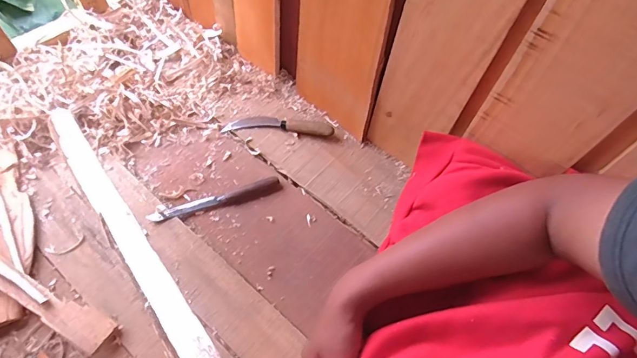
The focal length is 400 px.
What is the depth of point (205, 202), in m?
0.67
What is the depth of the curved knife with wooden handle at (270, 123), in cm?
75.7
